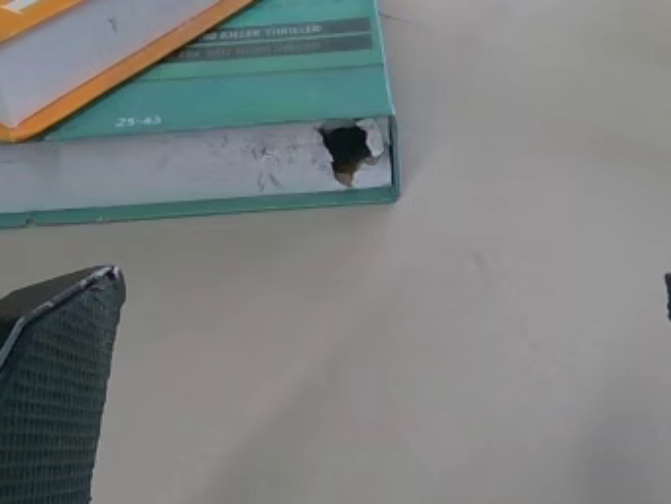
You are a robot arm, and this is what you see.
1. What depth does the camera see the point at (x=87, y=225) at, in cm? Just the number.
22.4
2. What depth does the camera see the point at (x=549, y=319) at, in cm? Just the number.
17.7
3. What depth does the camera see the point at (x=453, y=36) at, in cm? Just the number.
29.2
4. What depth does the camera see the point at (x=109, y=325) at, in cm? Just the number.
9.8
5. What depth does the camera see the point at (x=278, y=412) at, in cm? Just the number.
16.3
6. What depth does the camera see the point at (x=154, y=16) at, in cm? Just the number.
23.1
